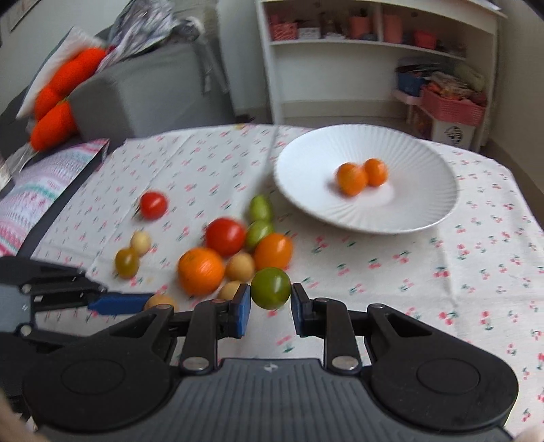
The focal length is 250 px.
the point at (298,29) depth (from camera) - 33.5 in.
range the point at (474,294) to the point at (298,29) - 46.0 in.
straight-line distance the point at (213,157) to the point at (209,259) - 9.4 in.
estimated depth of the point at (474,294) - 6.7 in.
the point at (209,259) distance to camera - 8.1 in.
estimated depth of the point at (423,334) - 2.6 in.
